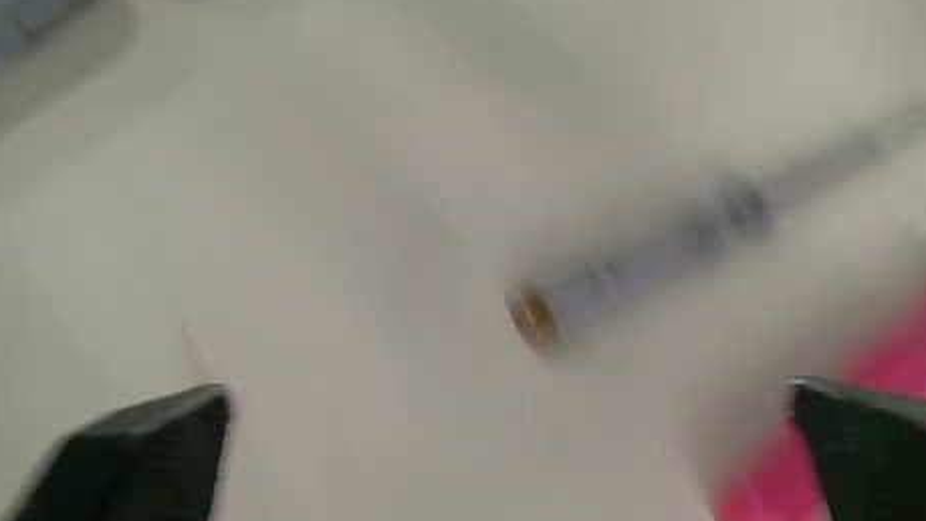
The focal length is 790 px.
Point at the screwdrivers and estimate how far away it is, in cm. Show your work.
Pixel: (701, 235)
Edge pixels: (710, 191), (738, 247)
Span in the image = sqrt((738 - 710)**2 + (247 - 191)**2) = 63 px
Actual span ~ 1.7 cm
Depth = focal length * actual span / span in the image = 790 * 1.7 / 63 = 21.3 cm
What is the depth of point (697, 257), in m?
0.198
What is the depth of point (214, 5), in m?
0.223
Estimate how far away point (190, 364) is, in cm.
18.8
